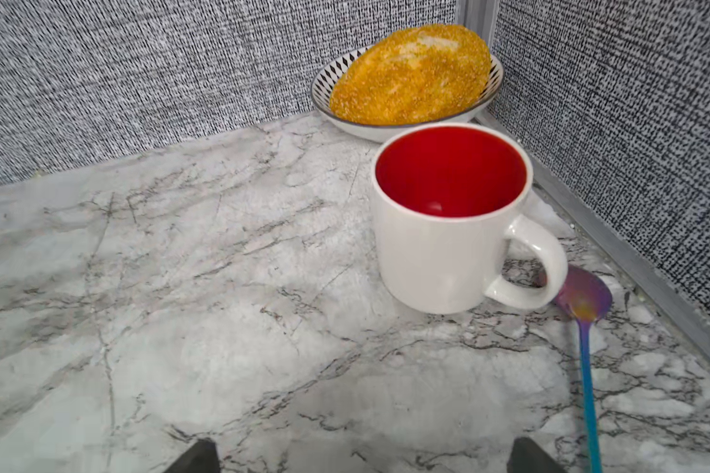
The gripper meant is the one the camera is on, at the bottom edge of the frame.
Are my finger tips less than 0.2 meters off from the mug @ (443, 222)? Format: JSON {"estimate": true}
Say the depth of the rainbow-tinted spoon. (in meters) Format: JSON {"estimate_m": 0.182}
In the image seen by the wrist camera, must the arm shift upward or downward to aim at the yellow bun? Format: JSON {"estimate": "up"}
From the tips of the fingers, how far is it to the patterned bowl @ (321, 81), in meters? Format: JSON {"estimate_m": 0.401}
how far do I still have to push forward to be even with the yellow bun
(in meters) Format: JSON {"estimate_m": 0.280}
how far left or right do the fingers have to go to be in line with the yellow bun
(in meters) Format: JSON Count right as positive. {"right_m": 0.041}
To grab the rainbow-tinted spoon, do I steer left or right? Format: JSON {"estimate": "right"}
